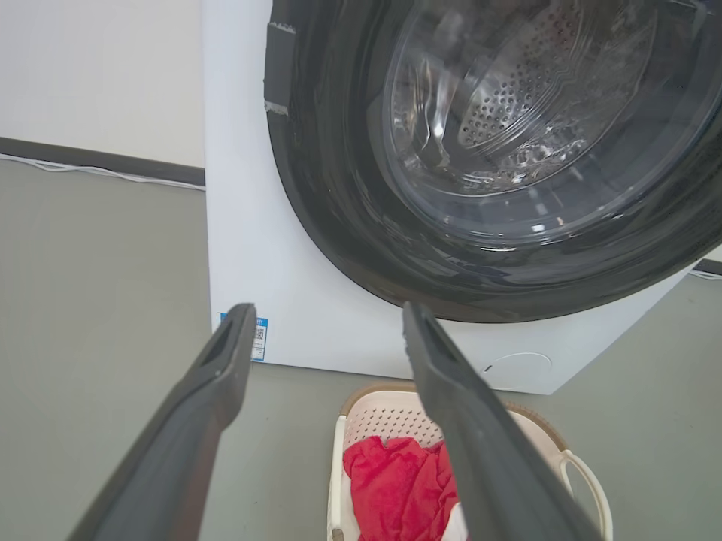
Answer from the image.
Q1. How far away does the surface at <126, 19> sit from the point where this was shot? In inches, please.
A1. 25.2

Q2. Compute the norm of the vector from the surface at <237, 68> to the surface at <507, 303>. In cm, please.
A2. 36.5

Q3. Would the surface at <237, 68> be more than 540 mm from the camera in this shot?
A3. no

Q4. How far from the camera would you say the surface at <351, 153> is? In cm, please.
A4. 32.2

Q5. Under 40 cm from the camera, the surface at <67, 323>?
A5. no

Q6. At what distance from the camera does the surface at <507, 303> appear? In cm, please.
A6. 43.4

